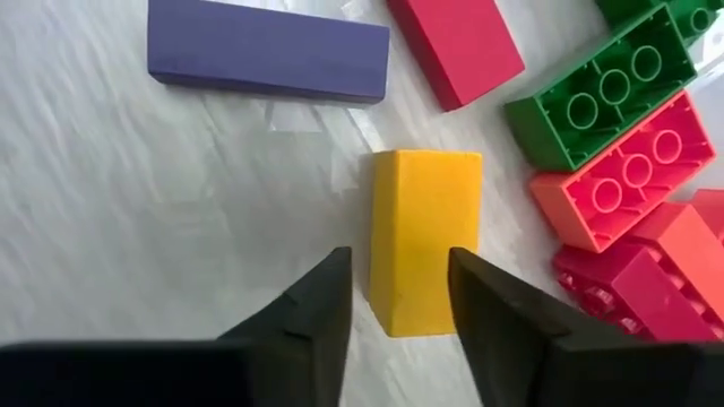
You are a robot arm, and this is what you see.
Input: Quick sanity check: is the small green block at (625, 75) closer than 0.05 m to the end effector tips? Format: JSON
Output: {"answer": false}
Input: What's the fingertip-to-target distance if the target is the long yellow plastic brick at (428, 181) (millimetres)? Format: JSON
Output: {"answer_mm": 27}
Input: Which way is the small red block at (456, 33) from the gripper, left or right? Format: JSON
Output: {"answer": "right"}
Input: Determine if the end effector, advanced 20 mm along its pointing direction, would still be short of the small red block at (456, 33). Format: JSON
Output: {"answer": true}
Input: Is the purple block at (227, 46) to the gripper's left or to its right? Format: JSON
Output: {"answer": "left"}
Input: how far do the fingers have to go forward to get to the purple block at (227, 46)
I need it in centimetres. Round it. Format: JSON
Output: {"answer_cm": 3}
